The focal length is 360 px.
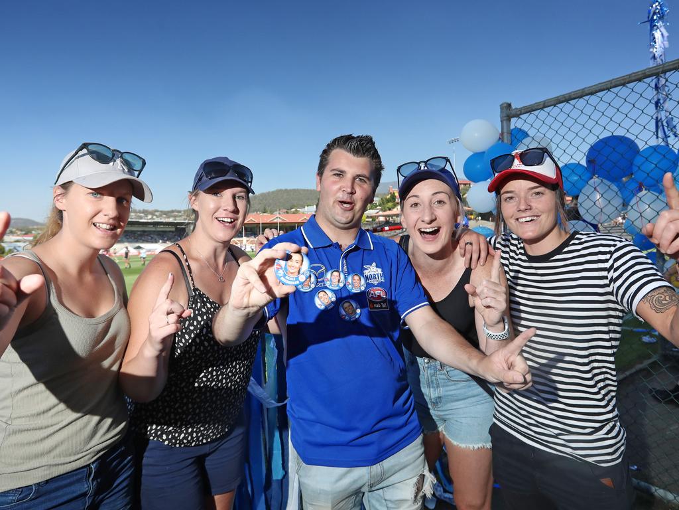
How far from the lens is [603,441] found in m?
1.83

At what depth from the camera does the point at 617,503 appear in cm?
177

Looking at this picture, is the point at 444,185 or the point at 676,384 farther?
the point at 676,384

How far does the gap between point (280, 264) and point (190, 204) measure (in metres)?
1.30

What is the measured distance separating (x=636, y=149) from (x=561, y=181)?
3923 mm

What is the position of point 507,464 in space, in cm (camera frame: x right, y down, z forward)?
(97, 121, 205)

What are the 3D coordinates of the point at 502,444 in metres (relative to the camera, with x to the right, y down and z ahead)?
(0.96, 1.11, 2.08)

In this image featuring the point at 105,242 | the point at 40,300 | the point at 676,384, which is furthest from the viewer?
the point at 676,384

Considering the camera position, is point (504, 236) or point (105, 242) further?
point (504, 236)

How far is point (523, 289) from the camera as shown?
2.08 meters

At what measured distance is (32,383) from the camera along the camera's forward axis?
1485 mm

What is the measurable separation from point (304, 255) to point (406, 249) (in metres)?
1.33

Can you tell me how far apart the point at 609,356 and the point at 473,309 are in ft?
2.47

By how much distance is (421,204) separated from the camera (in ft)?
7.65

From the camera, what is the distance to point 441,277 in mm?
2492

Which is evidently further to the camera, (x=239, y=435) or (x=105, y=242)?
(x=239, y=435)

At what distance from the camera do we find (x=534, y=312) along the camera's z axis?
200cm

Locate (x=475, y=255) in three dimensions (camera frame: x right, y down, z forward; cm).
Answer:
(89, 1, 233)

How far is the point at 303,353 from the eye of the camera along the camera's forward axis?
6.21 feet

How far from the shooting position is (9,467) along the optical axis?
1.48m

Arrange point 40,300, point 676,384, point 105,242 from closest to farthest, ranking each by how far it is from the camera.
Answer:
point 40,300 < point 105,242 < point 676,384

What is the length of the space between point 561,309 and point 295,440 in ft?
5.29

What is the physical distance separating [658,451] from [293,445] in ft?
12.8
